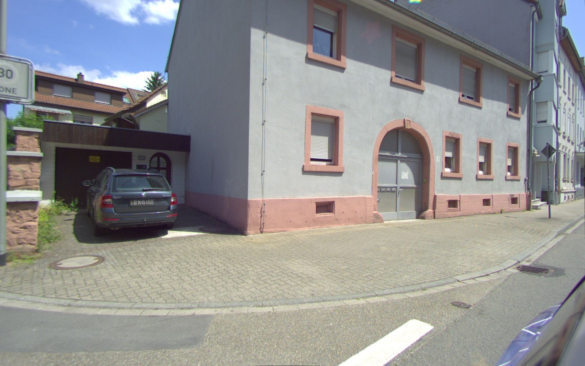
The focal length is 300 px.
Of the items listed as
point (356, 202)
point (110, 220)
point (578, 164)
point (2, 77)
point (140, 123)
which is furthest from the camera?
point (578, 164)

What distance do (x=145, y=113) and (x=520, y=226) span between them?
15893 millimetres

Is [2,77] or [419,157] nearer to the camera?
[2,77]

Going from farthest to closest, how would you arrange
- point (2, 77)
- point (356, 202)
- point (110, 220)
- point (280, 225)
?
point (356, 202)
point (280, 225)
point (110, 220)
point (2, 77)

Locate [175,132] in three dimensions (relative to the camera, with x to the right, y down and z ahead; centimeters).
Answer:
(-509, -203, 1360)

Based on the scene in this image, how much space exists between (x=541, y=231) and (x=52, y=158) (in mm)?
15298

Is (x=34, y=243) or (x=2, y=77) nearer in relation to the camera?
(x=2, y=77)

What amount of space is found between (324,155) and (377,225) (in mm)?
2550

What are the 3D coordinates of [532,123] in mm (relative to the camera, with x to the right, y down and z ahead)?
(12449, -2731, 15462)

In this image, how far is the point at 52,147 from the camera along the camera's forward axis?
9.59 metres

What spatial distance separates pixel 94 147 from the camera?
33.8 ft

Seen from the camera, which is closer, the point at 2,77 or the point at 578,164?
the point at 2,77

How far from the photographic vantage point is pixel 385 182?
10429 millimetres

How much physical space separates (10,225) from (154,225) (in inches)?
95.5

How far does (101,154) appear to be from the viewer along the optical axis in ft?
34.9

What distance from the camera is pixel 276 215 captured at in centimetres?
776

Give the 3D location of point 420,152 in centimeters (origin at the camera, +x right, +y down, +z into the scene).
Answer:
(514, -103, 1180)

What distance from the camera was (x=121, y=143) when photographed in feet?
33.4

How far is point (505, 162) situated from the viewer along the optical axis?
46.6ft

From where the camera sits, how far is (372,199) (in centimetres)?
956

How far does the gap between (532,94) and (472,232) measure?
37.8 ft

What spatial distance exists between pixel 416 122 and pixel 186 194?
9.05m

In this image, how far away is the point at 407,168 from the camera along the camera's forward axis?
36.4 feet
